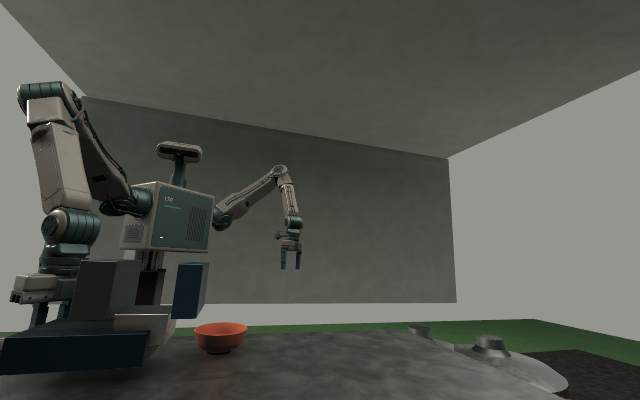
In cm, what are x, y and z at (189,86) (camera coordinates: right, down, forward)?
(-247.5, -215.2, 520.6)

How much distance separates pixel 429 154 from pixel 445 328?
503.2cm

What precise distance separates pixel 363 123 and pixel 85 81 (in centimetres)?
557.3

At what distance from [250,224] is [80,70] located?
13.564 feet

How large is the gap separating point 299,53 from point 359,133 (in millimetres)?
2954

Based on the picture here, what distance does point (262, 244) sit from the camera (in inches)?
243.54

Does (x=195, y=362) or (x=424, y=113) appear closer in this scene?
(x=195, y=362)

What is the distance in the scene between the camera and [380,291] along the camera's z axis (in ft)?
22.315

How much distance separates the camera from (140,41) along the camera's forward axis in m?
4.141

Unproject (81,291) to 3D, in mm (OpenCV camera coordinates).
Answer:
(-369, 142, 425)

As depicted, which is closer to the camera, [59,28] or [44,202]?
[44,202]

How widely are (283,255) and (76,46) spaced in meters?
5.452

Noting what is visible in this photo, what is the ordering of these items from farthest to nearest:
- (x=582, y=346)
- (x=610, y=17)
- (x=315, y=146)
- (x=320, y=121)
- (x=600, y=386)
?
(x=315, y=146)
(x=320, y=121)
(x=582, y=346)
(x=610, y=17)
(x=600, y=386)

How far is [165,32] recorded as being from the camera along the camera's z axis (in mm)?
3951

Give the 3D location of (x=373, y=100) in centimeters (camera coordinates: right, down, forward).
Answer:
(105.2, -195.6, 539.7)

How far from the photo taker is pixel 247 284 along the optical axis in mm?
5936

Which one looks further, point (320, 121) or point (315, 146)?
point (315, 146)

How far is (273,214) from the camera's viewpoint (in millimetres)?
6386

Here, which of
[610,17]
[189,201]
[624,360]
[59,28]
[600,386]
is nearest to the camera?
[189,201]

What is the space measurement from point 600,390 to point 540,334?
7.358ft

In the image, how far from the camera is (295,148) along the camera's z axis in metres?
6.858

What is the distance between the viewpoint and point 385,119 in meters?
6.098

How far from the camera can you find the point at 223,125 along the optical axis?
6437 mm
